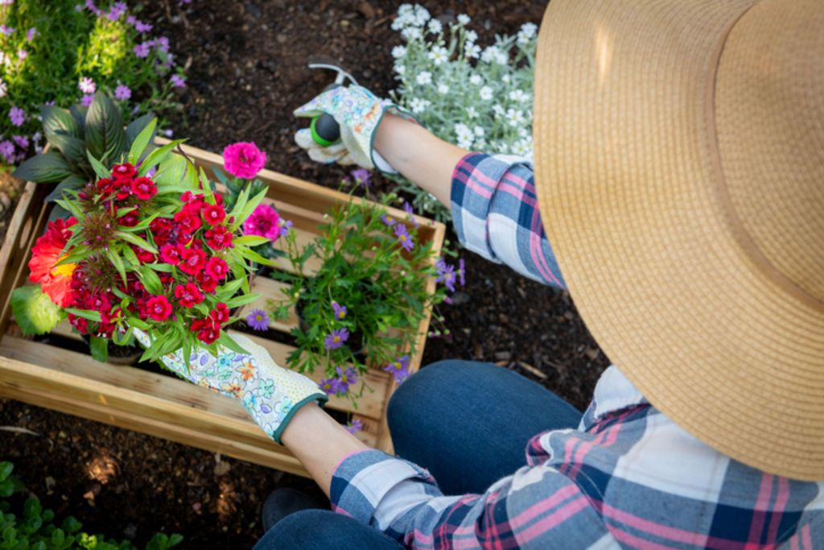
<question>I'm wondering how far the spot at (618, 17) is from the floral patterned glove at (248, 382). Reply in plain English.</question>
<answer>They're about 47.5 cm apart.</answer>
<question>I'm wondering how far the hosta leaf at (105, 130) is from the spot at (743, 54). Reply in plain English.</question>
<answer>They're about 62.0 cm apart.</answer>
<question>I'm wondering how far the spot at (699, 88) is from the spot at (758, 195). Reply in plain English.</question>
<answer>They're about 8.9 cm apart.</answer>
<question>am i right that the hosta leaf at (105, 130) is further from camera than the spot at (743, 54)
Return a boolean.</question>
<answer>true</answer>
